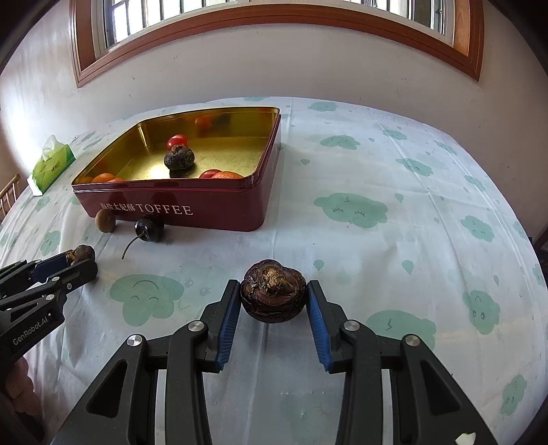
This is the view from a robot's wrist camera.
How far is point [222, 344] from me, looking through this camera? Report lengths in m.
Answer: 0.072 m
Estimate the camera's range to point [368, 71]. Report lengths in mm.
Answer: 420 mm
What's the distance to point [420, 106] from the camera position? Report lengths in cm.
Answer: 44.9 cm
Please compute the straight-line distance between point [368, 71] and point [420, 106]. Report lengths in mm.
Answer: 201 mm
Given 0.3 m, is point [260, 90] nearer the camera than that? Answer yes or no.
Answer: No
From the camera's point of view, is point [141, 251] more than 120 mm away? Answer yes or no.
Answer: Yes
